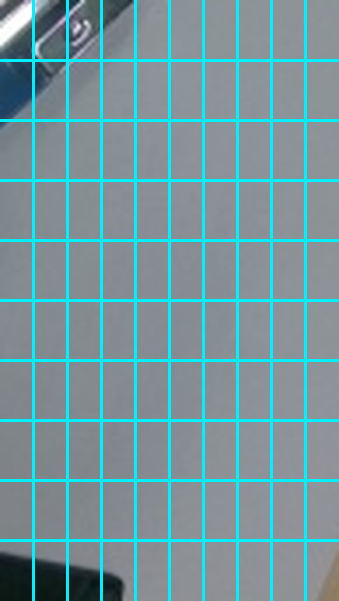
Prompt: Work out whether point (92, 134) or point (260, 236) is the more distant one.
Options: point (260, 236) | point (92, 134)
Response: point (260, 236)

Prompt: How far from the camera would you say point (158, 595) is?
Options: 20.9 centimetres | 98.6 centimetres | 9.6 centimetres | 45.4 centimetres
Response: 20.9 centimetres

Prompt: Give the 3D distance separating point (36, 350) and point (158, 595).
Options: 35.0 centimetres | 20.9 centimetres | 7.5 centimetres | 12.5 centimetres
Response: 7.5 centimetres

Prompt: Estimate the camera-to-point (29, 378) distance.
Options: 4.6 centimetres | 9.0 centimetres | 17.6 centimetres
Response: 17.6 centimetres

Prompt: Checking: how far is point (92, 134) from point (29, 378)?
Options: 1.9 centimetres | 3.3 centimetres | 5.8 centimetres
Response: 5.8 centimetres

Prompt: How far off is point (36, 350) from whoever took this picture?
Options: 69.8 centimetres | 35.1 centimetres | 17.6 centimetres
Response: 17.6 centimetres

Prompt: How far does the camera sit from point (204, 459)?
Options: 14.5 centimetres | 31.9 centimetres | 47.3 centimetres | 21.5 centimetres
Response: 21.5 centimetres

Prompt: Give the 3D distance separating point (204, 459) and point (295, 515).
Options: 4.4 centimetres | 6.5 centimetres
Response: 4.4 centimetres

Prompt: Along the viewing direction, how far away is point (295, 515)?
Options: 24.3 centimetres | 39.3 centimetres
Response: 24.3 centimetres

